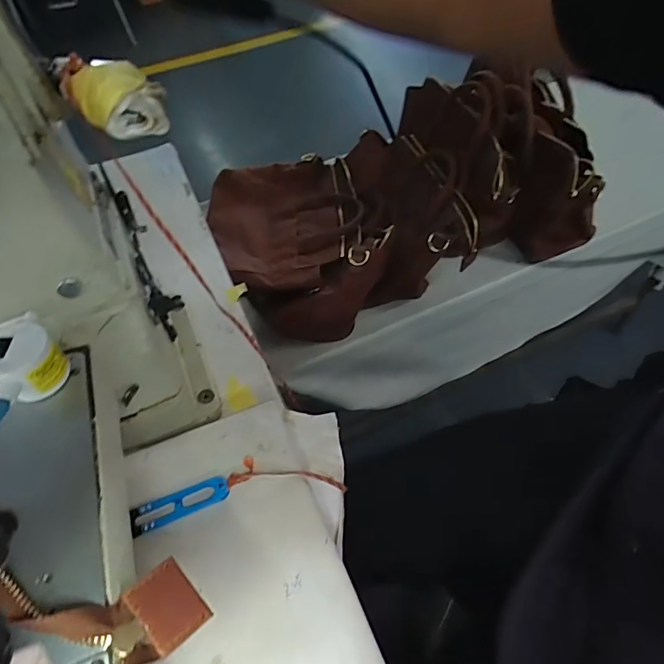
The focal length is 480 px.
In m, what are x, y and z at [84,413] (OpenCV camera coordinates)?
(-0.144, 0.047, 0.281)

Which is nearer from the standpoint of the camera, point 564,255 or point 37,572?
point 37,572

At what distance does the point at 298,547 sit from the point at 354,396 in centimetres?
48.5

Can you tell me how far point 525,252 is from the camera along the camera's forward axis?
79.8 cm

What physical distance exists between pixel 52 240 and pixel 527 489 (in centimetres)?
47.2

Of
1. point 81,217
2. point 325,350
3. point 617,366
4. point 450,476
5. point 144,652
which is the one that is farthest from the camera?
point 617,366

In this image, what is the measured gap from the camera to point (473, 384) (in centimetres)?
139.0

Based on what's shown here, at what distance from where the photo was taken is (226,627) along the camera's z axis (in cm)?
32.4

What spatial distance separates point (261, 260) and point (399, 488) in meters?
0.403

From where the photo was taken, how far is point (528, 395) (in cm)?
143.0

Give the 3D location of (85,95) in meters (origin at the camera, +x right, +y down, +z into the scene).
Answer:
(-0.126, -0.121, 0.246)

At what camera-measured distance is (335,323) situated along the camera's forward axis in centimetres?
71.7

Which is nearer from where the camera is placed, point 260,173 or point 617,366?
point 260,173

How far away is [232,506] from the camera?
37.1 centimetres

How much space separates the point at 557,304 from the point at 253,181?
0.661m

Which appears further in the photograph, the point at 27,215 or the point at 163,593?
the point at 27,215

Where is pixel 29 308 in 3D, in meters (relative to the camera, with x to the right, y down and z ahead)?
(-0.189, -0.015, 0.301)

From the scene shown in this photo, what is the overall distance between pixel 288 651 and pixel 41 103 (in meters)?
0.364

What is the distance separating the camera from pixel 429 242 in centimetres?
66.0

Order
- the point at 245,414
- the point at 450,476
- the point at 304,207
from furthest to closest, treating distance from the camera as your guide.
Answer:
the point at 304,207
the point at 450,476
the point at 245,414

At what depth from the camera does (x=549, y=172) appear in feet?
2.247

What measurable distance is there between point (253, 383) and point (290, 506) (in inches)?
5.30

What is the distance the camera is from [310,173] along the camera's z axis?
0.862m
